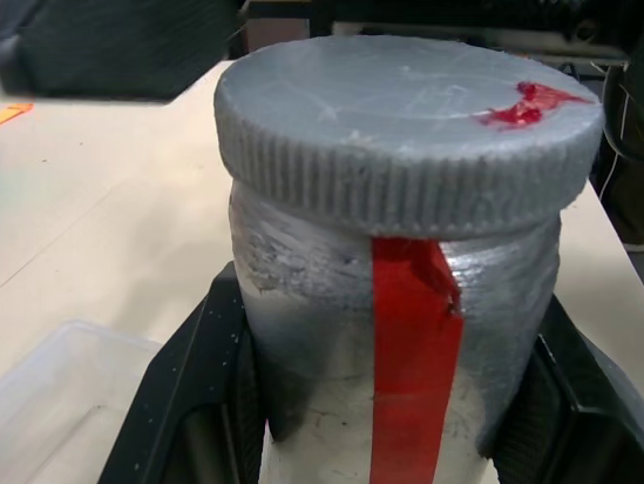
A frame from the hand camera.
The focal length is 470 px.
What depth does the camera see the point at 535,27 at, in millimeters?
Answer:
about 98 mm
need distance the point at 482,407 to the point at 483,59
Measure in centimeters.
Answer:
about 5.2 cm
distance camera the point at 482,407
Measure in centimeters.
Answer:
about 6.2 cm
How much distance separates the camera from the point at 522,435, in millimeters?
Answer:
about 66 mm
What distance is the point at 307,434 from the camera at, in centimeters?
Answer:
about 6.7 cm
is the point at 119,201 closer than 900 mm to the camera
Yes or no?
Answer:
yes
